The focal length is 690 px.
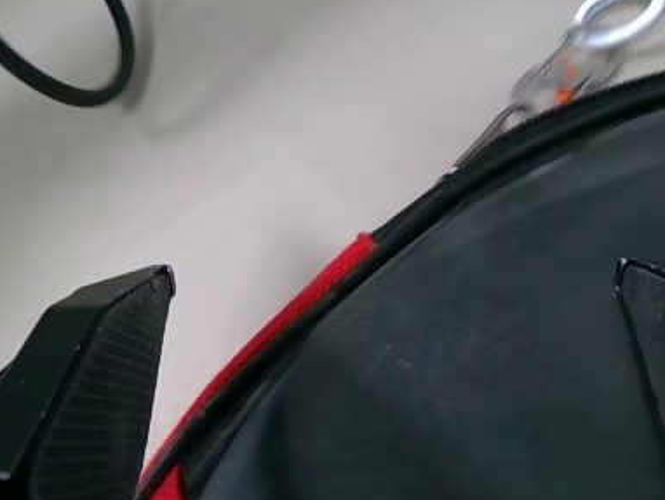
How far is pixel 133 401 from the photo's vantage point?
0.273 ft

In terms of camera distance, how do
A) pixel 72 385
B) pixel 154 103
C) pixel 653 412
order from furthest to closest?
pixel 154 103 > pixel 653 412 > pixel 72 385

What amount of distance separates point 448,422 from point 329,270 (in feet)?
0.13

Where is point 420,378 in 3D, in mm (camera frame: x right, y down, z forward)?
(14, 20, 110)

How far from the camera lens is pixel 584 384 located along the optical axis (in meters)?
0.11

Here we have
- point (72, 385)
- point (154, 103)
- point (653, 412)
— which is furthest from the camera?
point (154, 103)

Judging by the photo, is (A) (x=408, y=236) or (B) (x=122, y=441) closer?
(B) (x=122, y=441)

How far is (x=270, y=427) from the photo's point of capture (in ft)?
0.37

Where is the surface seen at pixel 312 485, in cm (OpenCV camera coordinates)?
(-0.3, 3.7, 10.9)

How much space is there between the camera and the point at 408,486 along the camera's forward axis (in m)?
0.10

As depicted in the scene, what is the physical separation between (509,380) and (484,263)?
0.84 inches

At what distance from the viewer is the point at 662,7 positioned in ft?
0.55

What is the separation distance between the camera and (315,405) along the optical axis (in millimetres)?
111

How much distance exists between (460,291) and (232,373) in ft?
0.14

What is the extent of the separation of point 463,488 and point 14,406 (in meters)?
0.06

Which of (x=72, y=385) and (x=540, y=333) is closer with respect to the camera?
(x=72, y=385)

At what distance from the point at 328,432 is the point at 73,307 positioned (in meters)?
0.05

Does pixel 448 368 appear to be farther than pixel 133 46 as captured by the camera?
No

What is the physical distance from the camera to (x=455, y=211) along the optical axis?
0.13 m

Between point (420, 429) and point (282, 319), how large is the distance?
3.6 cm

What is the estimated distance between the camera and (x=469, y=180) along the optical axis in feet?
0.45

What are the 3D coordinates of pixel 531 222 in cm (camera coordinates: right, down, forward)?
(3.6, -0.5, 12.3)

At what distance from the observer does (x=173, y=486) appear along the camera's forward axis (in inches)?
4.41
